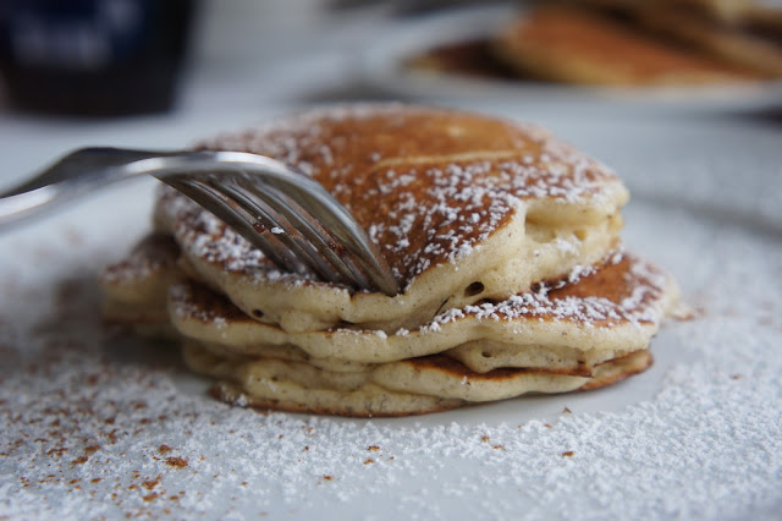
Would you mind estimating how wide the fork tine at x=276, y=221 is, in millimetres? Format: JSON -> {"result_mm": 4}
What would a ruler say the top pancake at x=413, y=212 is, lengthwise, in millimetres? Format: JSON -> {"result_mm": 94}
